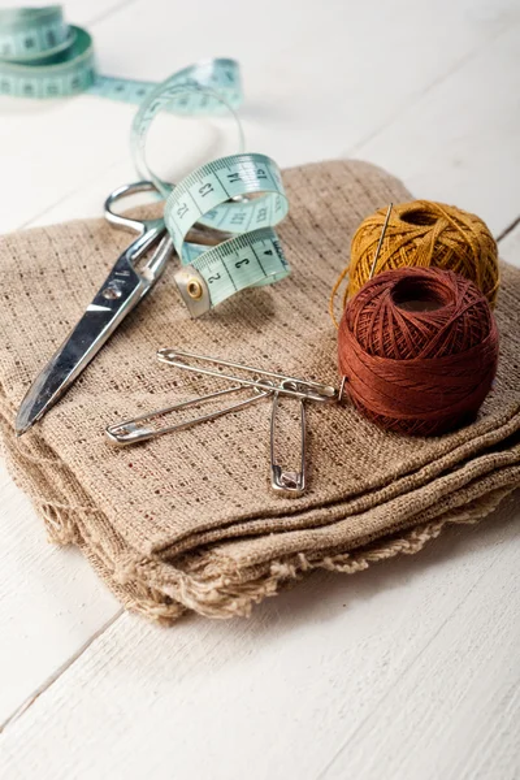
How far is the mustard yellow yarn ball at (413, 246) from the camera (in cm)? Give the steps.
Opposite edges: (350, 252), (498, 252)
Physical size parallel to the image plane ≈ 5.6 cm
Apparent size = 498 − 350 = 148 px
Focal length ≈ 1960 px
Depth = focal length × physical size ÷ apparent size = 1960 × 5.6 ÷ 148 = 74.2 cm
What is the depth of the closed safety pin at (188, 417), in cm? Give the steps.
Opposite edges: (108, 440), (265, 390)
Physical size parallel to the image plane ≈ 6.1 cm
Apparent size = √((265 − 108)² + (440 − 390)²) = 165 px
Depth = focal length × physical size ÷ apparent size = 1960 × 6.1 ÷ 165 = 72.5 cm
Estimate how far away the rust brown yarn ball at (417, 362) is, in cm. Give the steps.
Opposite edges: (417, 268), (417, 435)
Physical size parallel to the image plane ≈ 6.0 cm
Apparent size = 435 − 268 = 167 px
Depth = focal length × physical size ÷ apparent size = 1960 × 6.0 ÷ 167 = 70.4 cm
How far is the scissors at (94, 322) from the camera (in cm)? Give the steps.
Opposite edges: (125, 185), (21, 435)
Physical size parallel to the image plane ≈ 10.6 cm
Apparent size = √((125 − 21)² + (435 − 185)²) = 271 px
Depth = focal length × physical size ÷ apparent size = 1960 × 10.6 ÷ 271 = 76.7 cm
